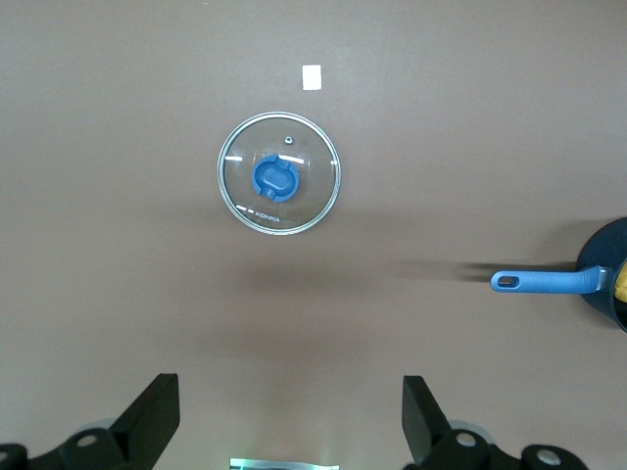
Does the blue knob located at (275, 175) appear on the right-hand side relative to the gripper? no
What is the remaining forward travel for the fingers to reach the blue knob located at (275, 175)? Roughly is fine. The blue knob located at (275, 175) is 0.35 m ahead.
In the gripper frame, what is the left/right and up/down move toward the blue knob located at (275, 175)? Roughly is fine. To line the gripper up with the blue knob located at (275, 175) in its own frame, it should move 0.04 m to the left and 0.12 m up.
